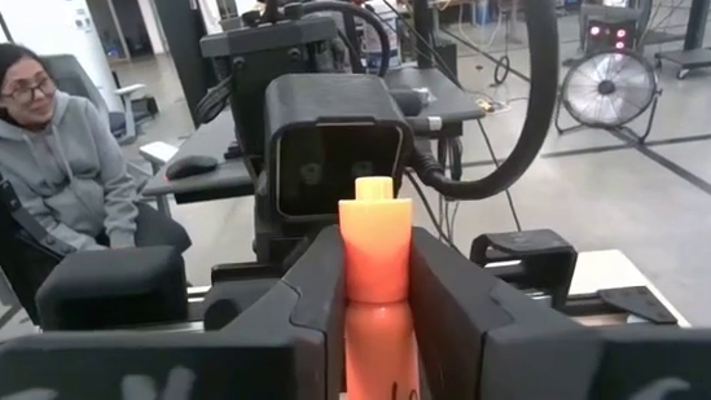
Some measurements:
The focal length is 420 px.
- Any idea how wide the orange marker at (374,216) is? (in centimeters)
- 1.5 cm
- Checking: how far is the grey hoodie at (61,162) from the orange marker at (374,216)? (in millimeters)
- 1304 mm
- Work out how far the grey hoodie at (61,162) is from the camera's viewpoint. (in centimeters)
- 115.2 cm
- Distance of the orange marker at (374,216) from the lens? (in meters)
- 0.093 m
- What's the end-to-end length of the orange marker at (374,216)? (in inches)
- 1.1 in
